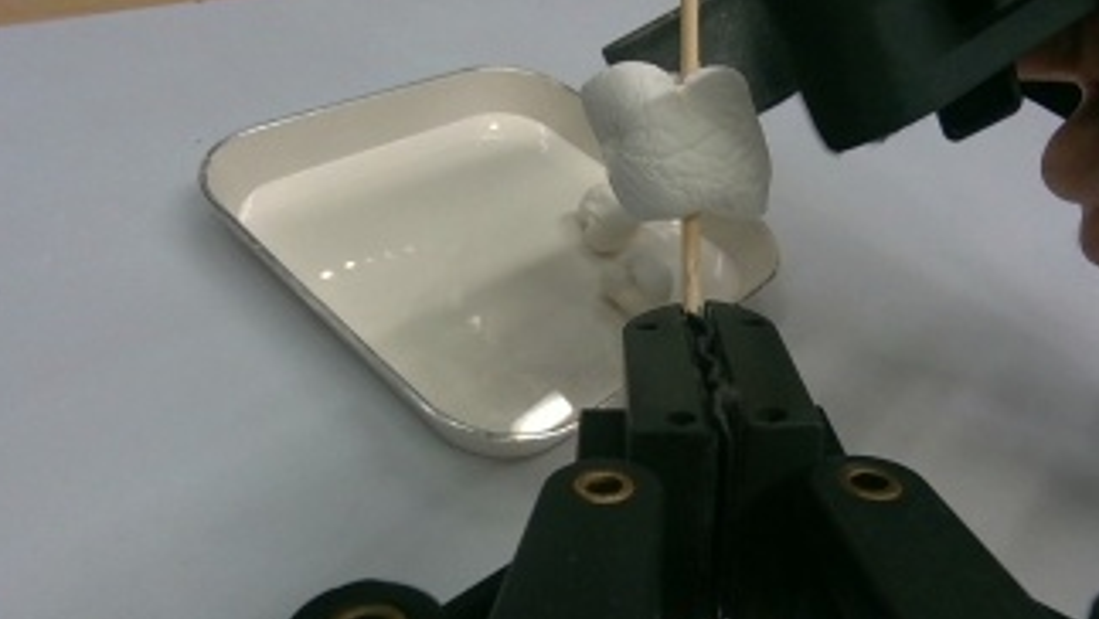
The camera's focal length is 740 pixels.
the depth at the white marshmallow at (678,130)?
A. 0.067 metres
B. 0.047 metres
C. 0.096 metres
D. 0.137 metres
D
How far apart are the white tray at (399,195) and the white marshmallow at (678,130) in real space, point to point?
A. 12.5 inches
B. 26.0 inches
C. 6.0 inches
C
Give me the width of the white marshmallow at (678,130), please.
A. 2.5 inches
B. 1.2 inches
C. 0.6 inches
B
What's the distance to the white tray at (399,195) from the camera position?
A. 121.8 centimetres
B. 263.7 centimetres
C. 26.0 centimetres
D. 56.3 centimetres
C
